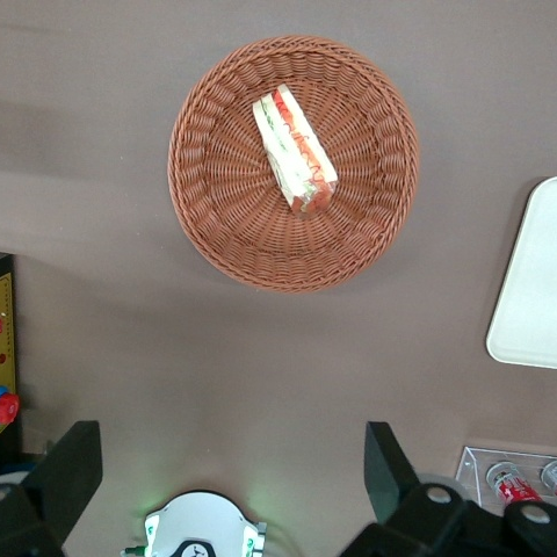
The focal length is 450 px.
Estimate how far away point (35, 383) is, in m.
0.681
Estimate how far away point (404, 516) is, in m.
0.097
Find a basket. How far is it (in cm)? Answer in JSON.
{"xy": [234, 214], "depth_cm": 58.6}
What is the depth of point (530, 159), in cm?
57.3
